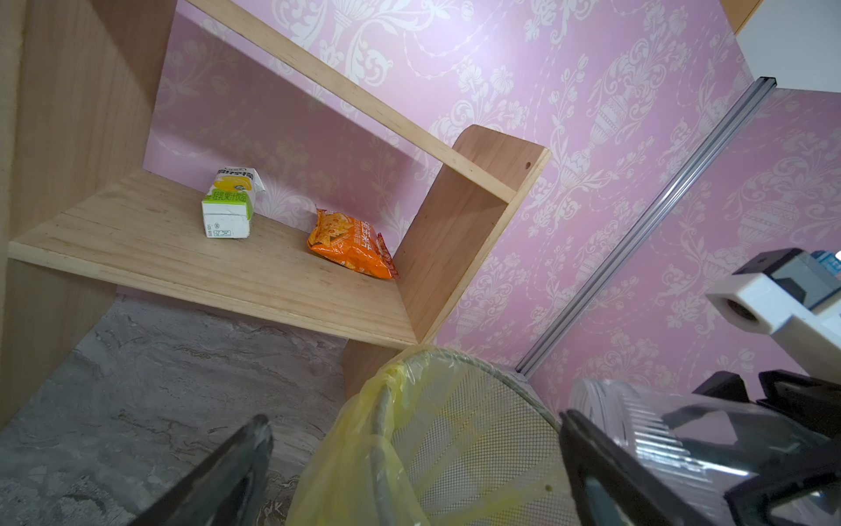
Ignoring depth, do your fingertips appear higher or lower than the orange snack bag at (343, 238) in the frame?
Lower.

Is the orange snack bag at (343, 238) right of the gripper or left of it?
Left.

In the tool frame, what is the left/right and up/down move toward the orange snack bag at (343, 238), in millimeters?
108 millimeters left / 81 millimeters down.

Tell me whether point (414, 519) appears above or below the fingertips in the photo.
Below.

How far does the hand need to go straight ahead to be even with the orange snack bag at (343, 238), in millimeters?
334 millimeters.

